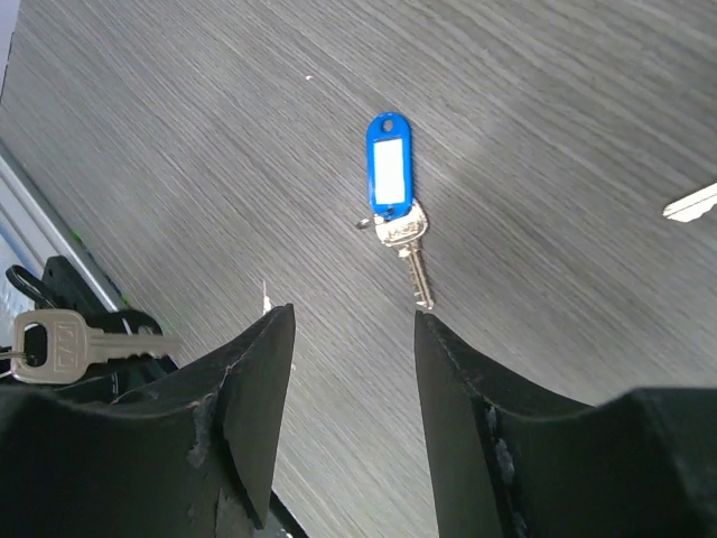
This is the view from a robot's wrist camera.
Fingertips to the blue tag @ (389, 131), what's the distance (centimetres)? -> ~9.5 centimetres
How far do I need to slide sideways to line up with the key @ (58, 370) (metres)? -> Left 0.180 metres
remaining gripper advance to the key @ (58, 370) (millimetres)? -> ~39 millimetres
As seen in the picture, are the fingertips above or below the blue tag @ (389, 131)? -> Below
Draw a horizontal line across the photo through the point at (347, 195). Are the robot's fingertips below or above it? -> Below
